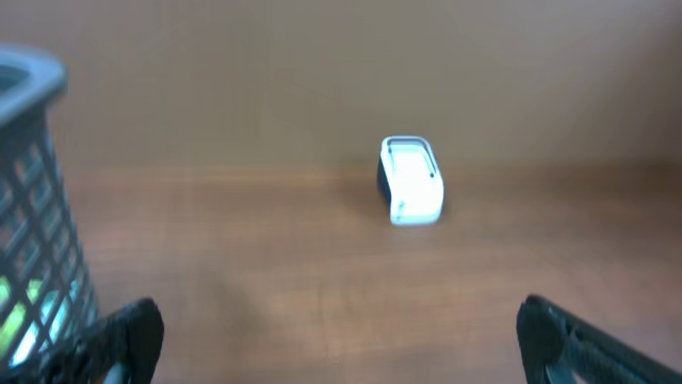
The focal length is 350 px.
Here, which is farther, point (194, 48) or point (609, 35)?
point (609, 35)

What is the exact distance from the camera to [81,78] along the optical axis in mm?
503

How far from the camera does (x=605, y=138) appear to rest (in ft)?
2.523

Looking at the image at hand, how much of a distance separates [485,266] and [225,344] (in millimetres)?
370

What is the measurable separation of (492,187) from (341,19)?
0.426m

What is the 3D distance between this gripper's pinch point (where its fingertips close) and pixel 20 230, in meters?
0.217

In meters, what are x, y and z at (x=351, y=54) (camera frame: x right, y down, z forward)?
(0.015, -0.222, 0.555)

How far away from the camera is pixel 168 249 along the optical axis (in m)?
0.486

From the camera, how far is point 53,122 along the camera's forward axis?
0.531 meters

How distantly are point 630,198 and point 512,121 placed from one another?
0.967ft

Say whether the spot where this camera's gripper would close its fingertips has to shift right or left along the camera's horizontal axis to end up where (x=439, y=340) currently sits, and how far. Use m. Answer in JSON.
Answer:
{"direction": "right", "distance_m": 0.116}

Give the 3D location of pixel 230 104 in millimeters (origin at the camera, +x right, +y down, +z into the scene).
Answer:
(-183, -146, 567)

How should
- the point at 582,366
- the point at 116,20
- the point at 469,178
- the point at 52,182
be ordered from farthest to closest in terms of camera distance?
the point at 469,178
the point at 116,20
the point at 52,182
the point at 582,366

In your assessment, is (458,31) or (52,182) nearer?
(52,182)

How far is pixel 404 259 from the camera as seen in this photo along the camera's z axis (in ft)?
1.671

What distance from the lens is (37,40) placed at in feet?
1.524

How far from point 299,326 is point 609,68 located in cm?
73.3

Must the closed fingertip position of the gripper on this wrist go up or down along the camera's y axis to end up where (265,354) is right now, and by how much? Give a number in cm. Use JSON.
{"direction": "down", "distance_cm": 14.2}

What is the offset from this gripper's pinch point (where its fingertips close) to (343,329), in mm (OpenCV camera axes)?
(3, 127, 313)

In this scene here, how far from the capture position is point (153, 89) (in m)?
0.531

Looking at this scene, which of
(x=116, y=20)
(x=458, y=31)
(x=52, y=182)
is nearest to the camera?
(x=52, y=182)

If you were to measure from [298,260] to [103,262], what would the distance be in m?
0.257

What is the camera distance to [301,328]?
0.405 meters

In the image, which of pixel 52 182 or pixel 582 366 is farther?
pixel 52 182

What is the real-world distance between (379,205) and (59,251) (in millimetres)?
453

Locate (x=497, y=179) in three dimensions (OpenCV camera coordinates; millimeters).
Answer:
(320, -27, 712)

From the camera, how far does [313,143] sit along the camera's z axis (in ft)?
2.104
